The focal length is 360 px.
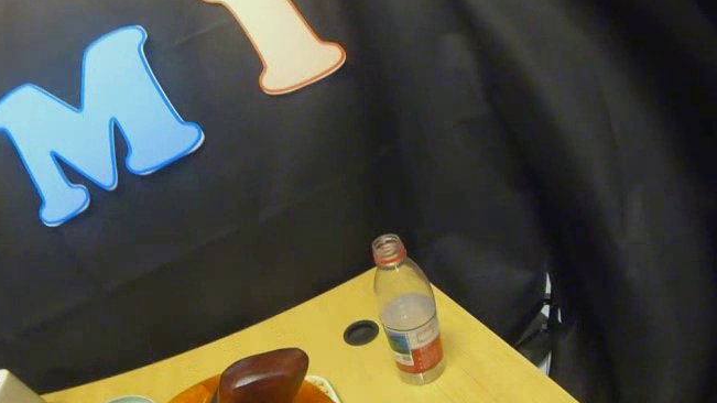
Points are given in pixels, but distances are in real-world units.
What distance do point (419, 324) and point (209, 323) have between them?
1.549 ft

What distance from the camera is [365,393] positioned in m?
0.440

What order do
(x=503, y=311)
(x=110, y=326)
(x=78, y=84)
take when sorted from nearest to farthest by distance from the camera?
(x=78, y=84)
(x=110, y=326)
(x=503, y=311)

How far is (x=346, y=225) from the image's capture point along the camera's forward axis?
725mm

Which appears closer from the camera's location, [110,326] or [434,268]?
[110,326]

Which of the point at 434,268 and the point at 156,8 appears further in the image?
the point at 434,268

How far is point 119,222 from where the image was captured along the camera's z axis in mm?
538

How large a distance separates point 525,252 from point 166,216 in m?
0.773

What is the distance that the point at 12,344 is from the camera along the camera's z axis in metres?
0.445

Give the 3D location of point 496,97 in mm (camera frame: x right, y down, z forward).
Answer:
(289, -231, 654)

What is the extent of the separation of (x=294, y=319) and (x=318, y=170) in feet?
1.100

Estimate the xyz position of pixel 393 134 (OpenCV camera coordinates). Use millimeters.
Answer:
(79, -156, 737)

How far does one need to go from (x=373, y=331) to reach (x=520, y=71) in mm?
579

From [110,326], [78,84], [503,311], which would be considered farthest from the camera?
[503,311]

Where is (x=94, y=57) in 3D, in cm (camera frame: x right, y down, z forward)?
(-45.4, -32.3, 47.3)

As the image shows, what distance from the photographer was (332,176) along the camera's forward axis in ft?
2.278

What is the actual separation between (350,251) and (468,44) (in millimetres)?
548

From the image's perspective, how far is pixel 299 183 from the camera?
668 mm

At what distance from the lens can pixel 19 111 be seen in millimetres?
419

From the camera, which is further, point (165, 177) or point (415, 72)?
point (415, 72)

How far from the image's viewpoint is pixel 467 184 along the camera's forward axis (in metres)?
0.740

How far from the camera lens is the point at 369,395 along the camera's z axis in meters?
0.433

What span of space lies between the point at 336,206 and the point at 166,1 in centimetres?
57.7
